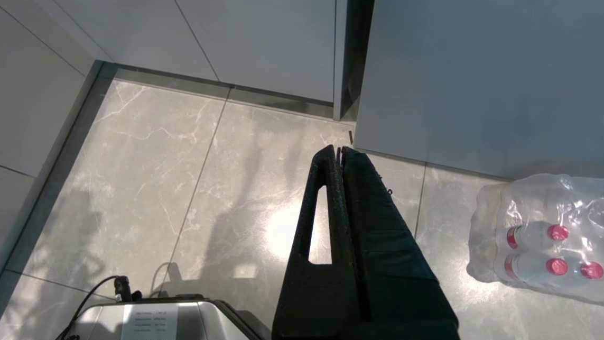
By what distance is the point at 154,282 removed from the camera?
2.908 ft

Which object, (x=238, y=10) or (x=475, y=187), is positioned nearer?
(x=238, y=10)

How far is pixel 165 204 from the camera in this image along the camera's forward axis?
94.0cm

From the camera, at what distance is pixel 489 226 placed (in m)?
0.844

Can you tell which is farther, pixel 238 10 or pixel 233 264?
pixel 233 264

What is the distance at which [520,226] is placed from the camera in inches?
29.36

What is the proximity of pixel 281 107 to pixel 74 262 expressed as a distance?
0.707 metres

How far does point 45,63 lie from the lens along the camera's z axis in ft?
2.763

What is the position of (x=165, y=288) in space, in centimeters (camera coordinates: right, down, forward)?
(-35.5, 30.7, 87.9)

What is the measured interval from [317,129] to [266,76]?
21.2 centimetres

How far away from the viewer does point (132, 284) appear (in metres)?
0.889

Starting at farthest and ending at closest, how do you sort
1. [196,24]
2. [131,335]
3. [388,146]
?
1. [388,146]
2. [196,24]
3. [131,335]

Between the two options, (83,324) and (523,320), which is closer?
(83,324)

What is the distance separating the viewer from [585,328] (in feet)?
2.480

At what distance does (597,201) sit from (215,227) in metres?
0.879

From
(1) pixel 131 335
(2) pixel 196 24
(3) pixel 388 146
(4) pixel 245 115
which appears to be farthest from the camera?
(4) pixel 245 115

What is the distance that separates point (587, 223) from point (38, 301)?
1323mm

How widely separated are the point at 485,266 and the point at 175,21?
36.29 inches

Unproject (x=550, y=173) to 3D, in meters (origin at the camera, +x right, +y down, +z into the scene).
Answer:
(0.571, 0.009, 0.755)

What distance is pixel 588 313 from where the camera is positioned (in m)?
0.763

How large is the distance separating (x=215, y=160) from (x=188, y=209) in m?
0.151

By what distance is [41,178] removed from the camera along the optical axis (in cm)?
91.6

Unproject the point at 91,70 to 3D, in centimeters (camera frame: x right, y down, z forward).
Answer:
(-60.5, -28.7, 98.0)
